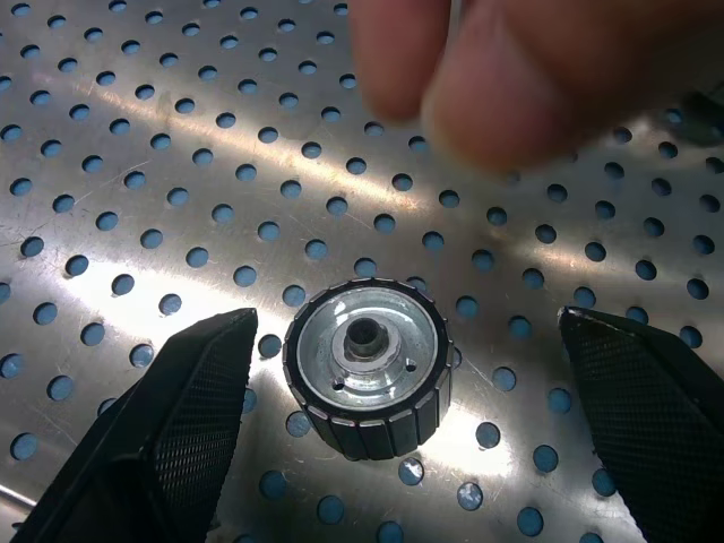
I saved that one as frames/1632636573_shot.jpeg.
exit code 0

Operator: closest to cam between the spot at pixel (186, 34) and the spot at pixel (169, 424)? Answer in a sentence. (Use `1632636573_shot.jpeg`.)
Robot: Out of the spot at pixel (186, 34) and the spot at pixel (169, 424), closest to the camera is the spot at pixel (169, 424).
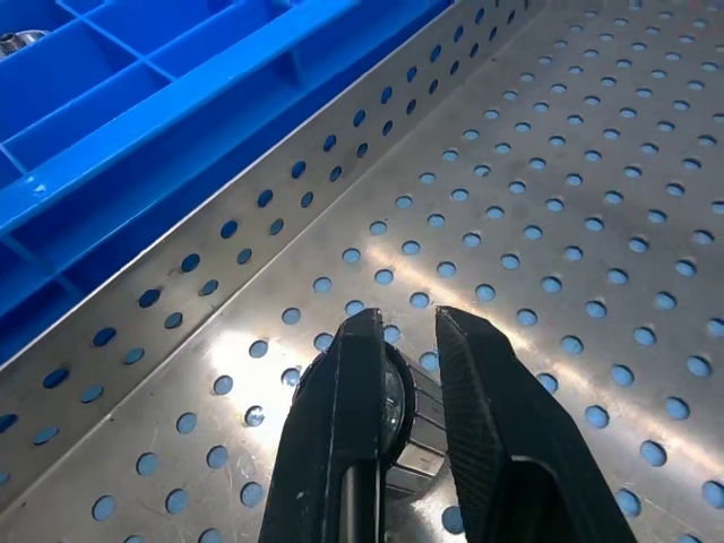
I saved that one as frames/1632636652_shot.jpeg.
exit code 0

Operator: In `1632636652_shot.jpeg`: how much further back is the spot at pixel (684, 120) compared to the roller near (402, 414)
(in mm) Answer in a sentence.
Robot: The camera's distance to the spot at pixel (684, 120) is greater than its distance to the roller near (402, 414) by 101 millimeters.
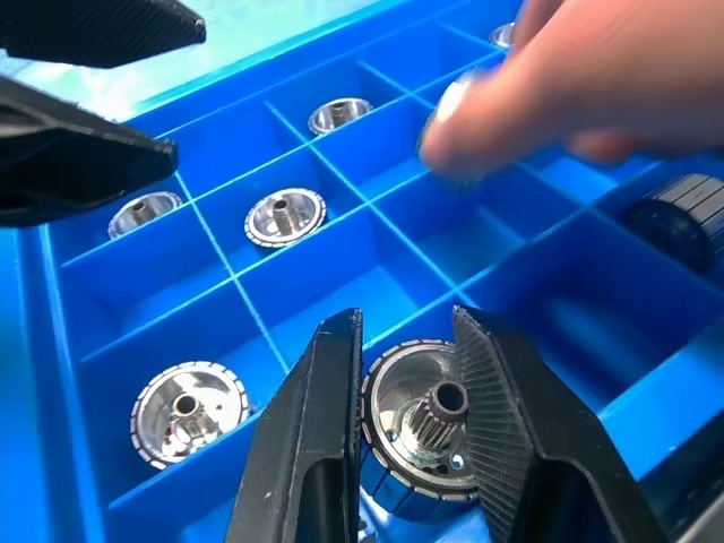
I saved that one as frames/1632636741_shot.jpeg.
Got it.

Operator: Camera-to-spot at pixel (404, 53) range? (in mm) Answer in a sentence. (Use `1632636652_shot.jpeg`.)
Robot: The spot at pixel (404, 53) has a depth from the camera of 165 millimeters.
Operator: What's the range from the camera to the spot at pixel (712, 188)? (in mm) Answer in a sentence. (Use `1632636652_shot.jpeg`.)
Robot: The distance between the lens and the spot at pixel (712, 188) is 172 millimeters.
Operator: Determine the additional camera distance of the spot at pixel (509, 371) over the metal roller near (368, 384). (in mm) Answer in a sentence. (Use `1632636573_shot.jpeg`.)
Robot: The spot at pixel (509, 371) is farther from the camera than the metal roller near (368, 384) by 22 millimeters.
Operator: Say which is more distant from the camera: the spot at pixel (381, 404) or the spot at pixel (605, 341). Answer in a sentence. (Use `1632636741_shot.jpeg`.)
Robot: Comparing the spot at pixel (381, 404) with the spot at pixel (605, 341), the object at greater depth is the spot at pixel (605, 341).
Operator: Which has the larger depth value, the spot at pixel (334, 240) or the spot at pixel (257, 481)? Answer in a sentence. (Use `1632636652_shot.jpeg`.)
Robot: Between the spot at pixel (334, 240) and the spot at pixel (257, 481), the object deeper in the scene is the spot at pixel (334, 240).
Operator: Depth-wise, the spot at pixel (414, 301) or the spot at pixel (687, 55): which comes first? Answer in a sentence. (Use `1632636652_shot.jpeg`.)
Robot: The spot at pixel (414, 301) and the spot at pixel (687, 55) differ in depth, and the closer of them is the spot at pixel (414, 301).
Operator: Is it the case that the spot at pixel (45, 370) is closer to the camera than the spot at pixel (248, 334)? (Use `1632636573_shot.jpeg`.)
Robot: nope
